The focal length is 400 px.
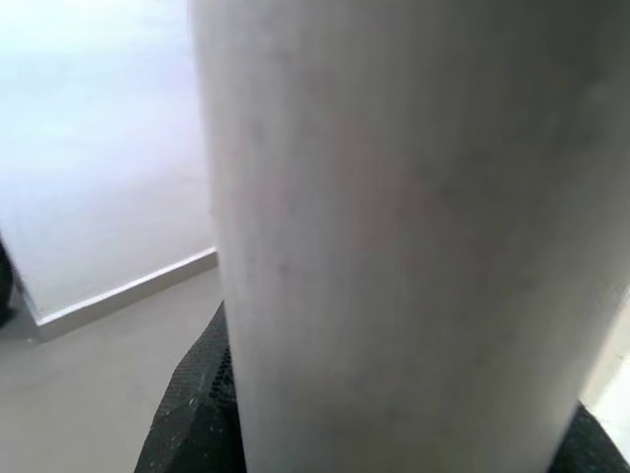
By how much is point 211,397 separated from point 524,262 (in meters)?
0.049

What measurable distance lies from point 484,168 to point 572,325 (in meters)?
0.023

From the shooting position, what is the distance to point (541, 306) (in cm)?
4.0

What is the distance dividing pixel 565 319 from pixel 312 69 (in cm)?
3.7

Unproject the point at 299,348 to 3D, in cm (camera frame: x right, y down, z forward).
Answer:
(-0.2, 1.2, 4.4)

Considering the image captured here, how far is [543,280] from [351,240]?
2.0 centimetres

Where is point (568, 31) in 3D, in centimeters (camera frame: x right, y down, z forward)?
(2.0, -1.6, 3.1)

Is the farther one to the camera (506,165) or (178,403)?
(178,403)

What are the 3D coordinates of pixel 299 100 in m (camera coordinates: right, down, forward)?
(-0.001, -0.012, 0.034)

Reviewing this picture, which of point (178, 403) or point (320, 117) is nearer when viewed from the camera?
point (320, 117)

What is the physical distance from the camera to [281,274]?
0.041 m

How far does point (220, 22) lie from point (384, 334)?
0.112 feet

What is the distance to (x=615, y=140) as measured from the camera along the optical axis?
3.5 centimetres

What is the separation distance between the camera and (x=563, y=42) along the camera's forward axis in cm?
3.1

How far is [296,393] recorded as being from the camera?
4.9cm

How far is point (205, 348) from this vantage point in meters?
0.075

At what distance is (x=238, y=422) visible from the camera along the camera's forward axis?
6.2 centimetres

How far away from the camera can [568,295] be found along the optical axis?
0.134ft

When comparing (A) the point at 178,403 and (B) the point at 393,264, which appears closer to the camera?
(B) the point at 393,264

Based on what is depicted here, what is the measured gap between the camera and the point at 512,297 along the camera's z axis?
3.9 centimetres
